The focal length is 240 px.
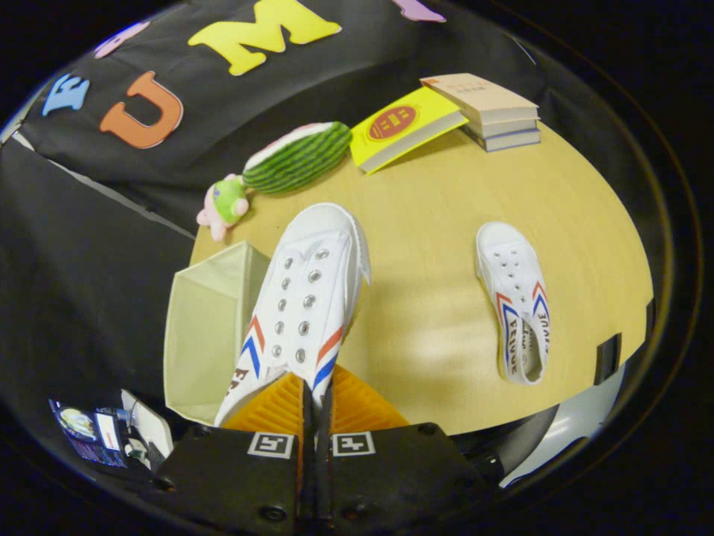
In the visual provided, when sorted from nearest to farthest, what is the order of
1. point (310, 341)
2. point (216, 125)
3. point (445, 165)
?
1. point (310, 341)
2. point (445, 165)
3. point (216, 125)

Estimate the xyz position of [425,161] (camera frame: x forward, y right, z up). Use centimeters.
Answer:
(45.9, 15.9, 26.3)

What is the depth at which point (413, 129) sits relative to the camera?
397 millimetres

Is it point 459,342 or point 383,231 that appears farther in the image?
point 383,231

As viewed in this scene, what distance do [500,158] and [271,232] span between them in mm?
571

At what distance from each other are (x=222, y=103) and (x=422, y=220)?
26.24 inches

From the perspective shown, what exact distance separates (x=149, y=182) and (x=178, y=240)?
0.353 m

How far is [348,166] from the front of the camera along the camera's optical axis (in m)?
0.548

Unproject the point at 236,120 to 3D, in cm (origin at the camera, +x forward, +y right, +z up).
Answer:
(51.7, -33.4, 51.9)

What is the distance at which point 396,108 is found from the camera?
0.451 meters

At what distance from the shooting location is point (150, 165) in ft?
1.724

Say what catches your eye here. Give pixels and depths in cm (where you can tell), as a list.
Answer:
- yellow book (403, 126): 41.8 cm
- open pale fabric storage box (206, 327): 36.8 cm
- wooden table (429, 224): 39.2 cm
- watermelon-slice plush (299, 156): 46.0 cm
- white canvas shoe (303, 305)

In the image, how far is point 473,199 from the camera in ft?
1.237

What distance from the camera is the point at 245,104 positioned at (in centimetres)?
47.7

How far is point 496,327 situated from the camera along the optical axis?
0.279 m

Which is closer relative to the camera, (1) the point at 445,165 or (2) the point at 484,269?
(2) the point at 484,269

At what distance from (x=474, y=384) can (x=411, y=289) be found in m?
0.189

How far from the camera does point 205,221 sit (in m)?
0.608
